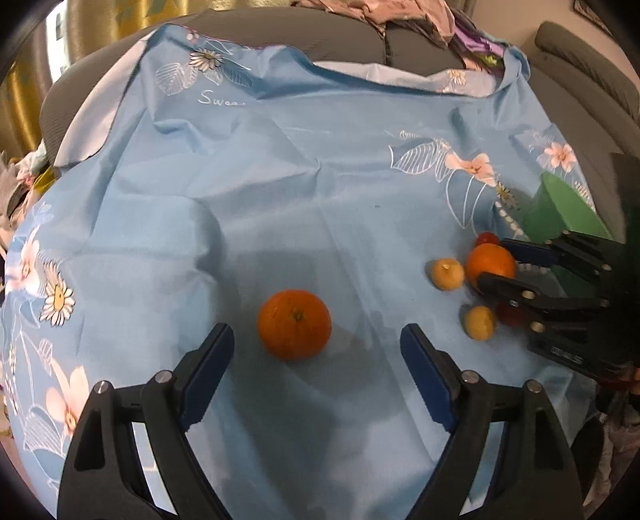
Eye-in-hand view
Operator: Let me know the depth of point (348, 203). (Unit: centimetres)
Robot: 22.1 centimetres
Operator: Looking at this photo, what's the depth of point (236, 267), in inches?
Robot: 6.8 inches
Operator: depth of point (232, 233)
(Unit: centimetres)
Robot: 18.8 centimetres
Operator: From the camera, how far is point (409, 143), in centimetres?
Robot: 25.3 centimetres
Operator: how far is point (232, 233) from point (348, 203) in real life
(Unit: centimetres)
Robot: 10.7 centimetres
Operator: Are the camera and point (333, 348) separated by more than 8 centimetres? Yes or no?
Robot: Yes
